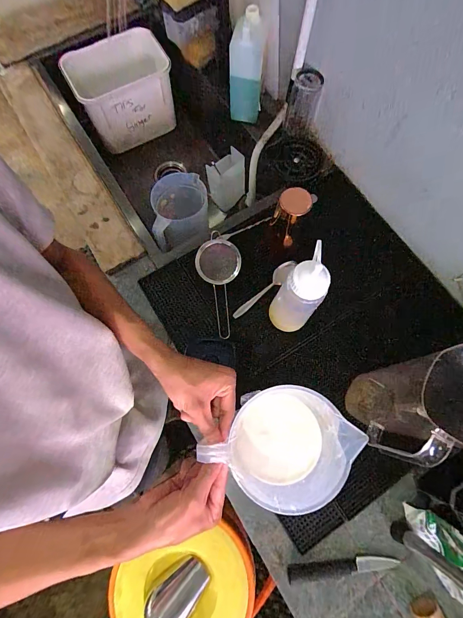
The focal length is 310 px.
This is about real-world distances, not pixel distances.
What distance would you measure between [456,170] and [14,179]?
2.213 feet

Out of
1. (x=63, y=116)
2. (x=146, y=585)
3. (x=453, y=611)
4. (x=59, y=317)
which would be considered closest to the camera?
(x=59, y=317)

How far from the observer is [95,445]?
410 millimetres

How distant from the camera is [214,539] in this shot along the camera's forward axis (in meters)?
0.675

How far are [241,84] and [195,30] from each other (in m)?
0.270

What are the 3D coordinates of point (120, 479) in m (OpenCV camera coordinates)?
(-0.169, 0.259, 0.476)

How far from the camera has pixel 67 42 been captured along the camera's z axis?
2.910ft

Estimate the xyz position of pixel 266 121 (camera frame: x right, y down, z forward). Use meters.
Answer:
(0.092, -0.487, 0.815)

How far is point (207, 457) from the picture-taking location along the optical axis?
38.6 cm

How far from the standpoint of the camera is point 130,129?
994 millimetres

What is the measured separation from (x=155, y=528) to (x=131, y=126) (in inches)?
41.74

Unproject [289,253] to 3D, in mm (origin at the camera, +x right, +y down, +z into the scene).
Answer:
(126, -122, 687)

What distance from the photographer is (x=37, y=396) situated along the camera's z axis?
32.5cm

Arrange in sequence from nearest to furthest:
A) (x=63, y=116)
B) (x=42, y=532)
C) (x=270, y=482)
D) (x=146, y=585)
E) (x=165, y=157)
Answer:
(x=42, y=532) → (x=270, y=482) → (x=146, y=585) → (x=63, y=116) → (x=165, y=157)

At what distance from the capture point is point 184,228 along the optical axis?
0.727m

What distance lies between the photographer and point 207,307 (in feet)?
2.161

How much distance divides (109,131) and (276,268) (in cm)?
71.9

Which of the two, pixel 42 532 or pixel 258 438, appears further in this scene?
pixel 258 438

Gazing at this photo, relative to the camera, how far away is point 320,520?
54.6 centimetres

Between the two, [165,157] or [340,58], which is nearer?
[340,58]

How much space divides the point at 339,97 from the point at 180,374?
2.375 feet

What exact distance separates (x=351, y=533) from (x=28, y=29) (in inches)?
57.39

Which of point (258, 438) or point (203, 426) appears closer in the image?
point (203, 426)
